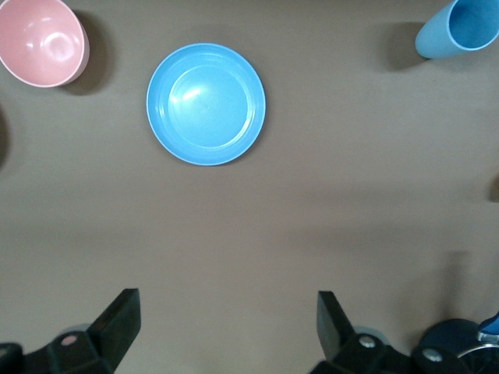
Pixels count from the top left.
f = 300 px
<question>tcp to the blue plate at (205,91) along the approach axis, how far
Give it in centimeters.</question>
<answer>About 37.5 centimeters, forward only.</answer>
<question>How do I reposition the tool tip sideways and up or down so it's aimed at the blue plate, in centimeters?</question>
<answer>That's 6.4 centimeters left and 18.3 centimeters up.</answer>
